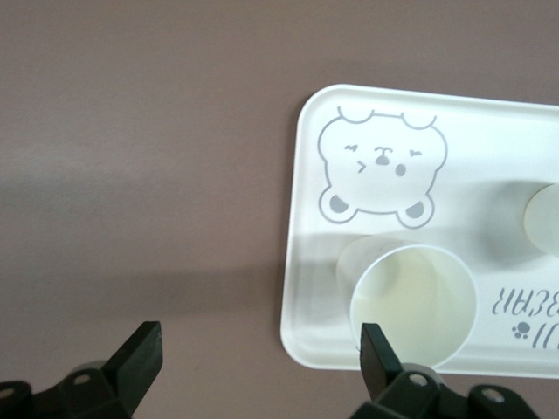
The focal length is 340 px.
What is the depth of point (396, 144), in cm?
26.3
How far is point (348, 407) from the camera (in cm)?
29.0
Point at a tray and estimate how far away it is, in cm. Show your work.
Pixel: (490, 156)
Edge pixels: (289, 225), (524, 234)
Apparent size = √((524 - 289)² + (234 - 225)²) = 235 px
True size ≈ 19.6 cm
Distance from the camera = focal length × true size / apparent size = 340 × 19.6 / 235 = 28.4 cm
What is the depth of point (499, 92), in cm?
26.5
